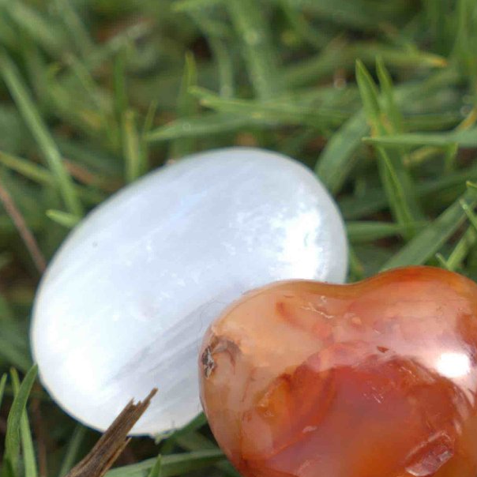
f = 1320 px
Work out how far the polished heart-shaped gemstone is from the camera's viewpoint. Use metres. Number only.
Answer:
0.118
Compare the depth of point (347, 318) and point (302, 41); which is closer to the camera?
Answer:
point (347, 318)
What depth would a depth sensor at the camera report for point (64, 124) (metres)? Number only.
Answer:
0.159
Is the oval white stone at pixel (173, 276) more than 0.06 m from where the picture was taken? Reply YES or NO.
Answer:
YES
Q: distance between the oval white stone at pixel (173, 276) and the polished heart-shaped gemstone at pixel (361, 398) (metres)? Number only.
Answer:
0.024
Check whether the distance from the camera to point (348, 44) is below 0.39 m. Reply YES or NO.
Answer:
YES
